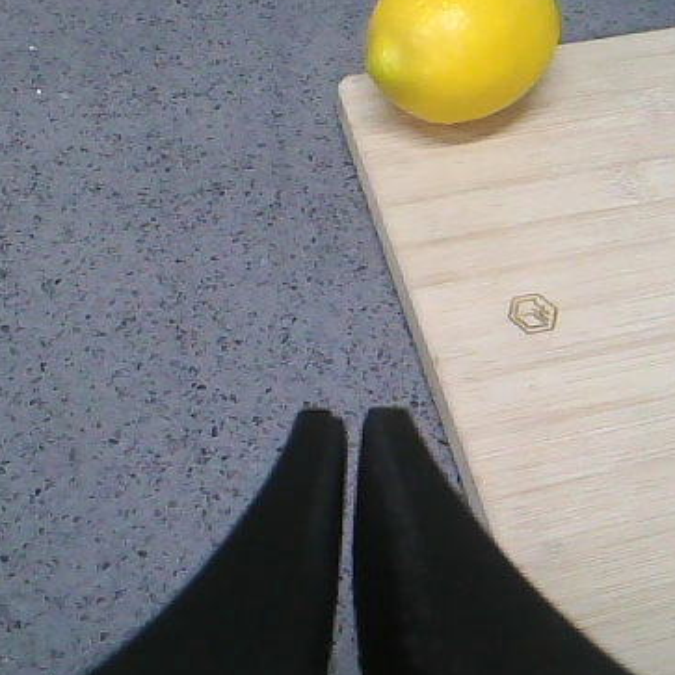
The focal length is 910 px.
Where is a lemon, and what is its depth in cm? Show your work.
Position in the image: (462, 38)
Opposite edges: (369, 38), (558, 38)
Size in pixels = 558 - 369 = 189 px
Real size ≈ 7.4 cm
Depth = focal length · real size / size in pixels = 910 · 7.4 / 189 = 35.6 cm
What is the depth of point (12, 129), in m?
0.41
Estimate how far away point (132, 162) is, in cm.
39.3
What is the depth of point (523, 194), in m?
0.36
